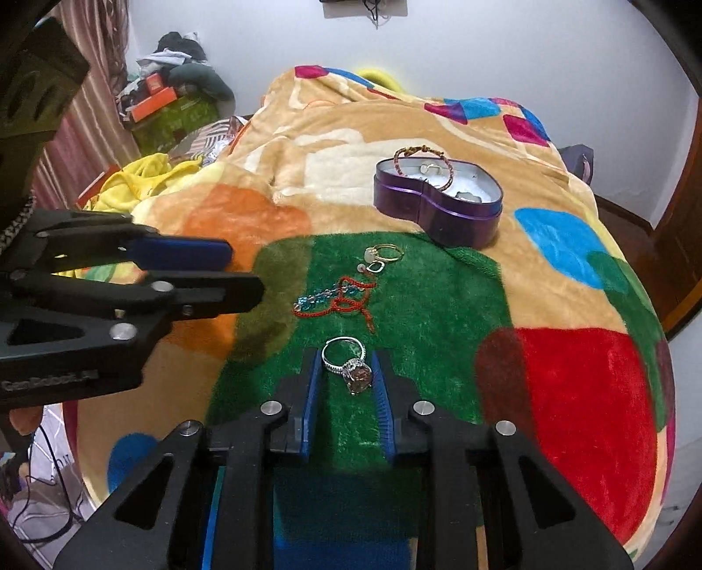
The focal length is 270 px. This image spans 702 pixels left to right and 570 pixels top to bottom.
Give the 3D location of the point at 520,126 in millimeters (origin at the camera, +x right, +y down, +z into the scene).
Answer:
(436, -402, 463)

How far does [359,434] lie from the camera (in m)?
0.10

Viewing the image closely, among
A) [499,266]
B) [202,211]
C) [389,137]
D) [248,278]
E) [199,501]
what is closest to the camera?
[199,501]

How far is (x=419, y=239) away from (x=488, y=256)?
0.160 feet

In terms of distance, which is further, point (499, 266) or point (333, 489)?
point (499, 266)

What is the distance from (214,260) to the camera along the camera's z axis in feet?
0.44

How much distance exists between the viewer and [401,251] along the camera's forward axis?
0.17 m

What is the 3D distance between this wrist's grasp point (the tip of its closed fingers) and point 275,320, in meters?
0.04

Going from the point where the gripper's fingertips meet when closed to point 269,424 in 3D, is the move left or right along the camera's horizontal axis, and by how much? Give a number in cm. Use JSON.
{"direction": "left", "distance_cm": 2.2}

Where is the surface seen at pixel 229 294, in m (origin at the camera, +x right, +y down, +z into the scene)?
(-0.047, 0.002, 0.107)

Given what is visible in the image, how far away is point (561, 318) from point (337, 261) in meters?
0.14

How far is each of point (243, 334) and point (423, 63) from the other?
1.45 metres

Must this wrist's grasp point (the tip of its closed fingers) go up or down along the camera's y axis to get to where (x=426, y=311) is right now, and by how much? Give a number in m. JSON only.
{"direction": "up", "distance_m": 0.026}

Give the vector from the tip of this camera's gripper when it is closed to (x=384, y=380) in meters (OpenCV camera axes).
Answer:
(0.014, -0.005, -0.038)

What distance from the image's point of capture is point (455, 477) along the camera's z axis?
48 mm

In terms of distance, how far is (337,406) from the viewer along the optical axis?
0.353ft

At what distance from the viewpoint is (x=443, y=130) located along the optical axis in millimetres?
282

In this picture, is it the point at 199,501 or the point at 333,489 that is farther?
the point at 333,489

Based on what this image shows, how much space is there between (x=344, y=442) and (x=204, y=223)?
15.3cm

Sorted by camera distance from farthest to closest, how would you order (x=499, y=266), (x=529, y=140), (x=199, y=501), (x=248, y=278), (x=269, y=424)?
(x=529, y=140) > (x=499, y=266) > (x=248, y=278) > (x=269, y=424) > (x=199, y=501)

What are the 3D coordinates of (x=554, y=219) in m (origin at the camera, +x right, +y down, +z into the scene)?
(0.196, -0.065, 0.186)

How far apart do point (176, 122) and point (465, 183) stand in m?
1.66

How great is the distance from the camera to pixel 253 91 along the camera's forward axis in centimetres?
127.2

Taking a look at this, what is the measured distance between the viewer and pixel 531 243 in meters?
0.17

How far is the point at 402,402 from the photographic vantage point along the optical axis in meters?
0.08

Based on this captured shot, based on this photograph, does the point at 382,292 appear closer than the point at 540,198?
Yes

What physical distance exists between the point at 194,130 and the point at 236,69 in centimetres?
46.5
